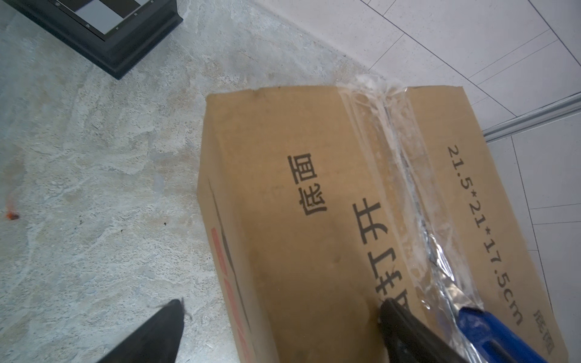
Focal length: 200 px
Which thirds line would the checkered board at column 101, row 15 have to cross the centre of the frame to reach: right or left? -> right
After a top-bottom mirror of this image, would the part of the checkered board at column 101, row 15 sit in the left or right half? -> left
